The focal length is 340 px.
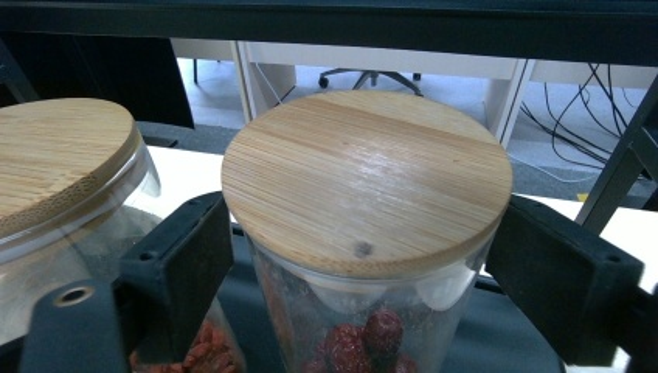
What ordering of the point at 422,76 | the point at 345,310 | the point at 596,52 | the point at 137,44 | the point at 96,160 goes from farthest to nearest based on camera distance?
the point at 422,76, the point at 137,44, the point at 596,52, the point at 96,160, the point at 345,310

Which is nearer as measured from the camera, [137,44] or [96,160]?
[96,160]

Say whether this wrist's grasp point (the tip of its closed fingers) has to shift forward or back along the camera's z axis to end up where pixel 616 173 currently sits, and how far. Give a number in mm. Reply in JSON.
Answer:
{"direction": "forward", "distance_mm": 41}

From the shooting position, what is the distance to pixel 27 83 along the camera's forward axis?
0.254 meters

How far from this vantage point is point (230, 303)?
22.7 centimetres

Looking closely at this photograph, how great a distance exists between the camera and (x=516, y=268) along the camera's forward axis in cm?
8.3

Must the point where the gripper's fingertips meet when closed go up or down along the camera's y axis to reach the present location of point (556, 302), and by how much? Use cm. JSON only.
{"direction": "down", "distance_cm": 1.8}

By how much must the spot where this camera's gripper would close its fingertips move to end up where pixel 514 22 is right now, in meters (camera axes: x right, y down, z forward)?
(0.062, -0.069, 0.015)

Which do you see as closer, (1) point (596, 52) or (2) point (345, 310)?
(2) point (345, 310)

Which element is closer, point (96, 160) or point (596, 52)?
point (96, 160)

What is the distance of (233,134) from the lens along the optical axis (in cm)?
168.5

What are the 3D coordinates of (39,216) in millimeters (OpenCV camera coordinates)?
(-63, 7, 73)

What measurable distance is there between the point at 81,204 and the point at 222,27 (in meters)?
0.123

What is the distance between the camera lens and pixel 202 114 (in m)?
1.872

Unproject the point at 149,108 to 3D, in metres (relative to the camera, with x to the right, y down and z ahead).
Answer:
(-0.729, -0.320, 1.369)

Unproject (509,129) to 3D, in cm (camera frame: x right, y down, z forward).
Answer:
(77.9, -24.4, 144.3)

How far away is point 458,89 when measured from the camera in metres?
2.053

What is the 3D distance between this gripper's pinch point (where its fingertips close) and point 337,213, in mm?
55

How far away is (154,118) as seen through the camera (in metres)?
1.406

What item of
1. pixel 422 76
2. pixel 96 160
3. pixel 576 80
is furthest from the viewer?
pixel 422 76

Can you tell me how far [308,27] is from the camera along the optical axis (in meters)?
0.155

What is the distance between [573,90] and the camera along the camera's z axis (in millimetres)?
1834

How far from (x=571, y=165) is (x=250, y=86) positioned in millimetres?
1464

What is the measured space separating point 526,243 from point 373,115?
0.047 metres

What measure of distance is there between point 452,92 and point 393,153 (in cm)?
215.3

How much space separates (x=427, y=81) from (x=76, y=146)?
2281 mm
